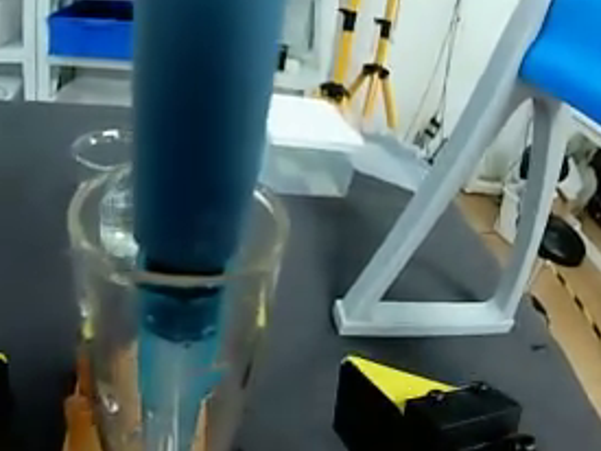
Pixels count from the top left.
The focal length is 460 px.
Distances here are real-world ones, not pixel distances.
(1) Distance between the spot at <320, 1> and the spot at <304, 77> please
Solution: about 0.52 metres
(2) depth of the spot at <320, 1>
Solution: about 2.01 metres
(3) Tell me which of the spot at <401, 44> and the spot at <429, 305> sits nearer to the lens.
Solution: the spot at <429, 305>
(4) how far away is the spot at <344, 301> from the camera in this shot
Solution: about 0.34 metres
